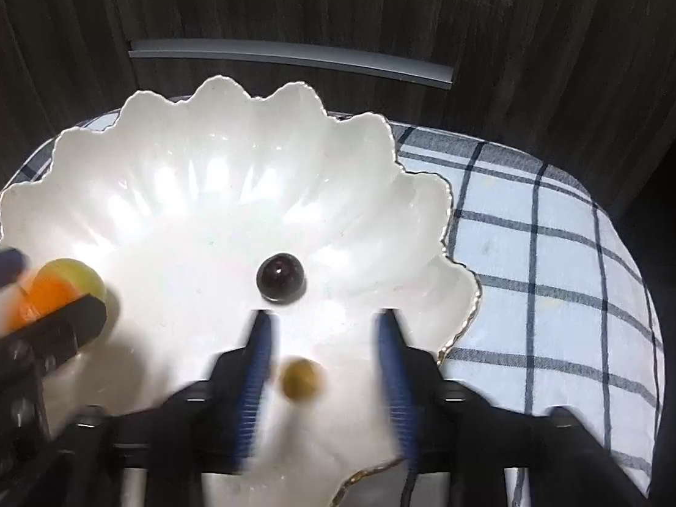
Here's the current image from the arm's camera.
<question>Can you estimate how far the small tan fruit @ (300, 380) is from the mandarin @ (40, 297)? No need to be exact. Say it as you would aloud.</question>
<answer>six inches</answer>
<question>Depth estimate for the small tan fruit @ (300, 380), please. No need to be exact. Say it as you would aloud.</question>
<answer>seven inches</answer>
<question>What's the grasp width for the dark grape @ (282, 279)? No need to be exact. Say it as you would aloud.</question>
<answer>one inch</answer>
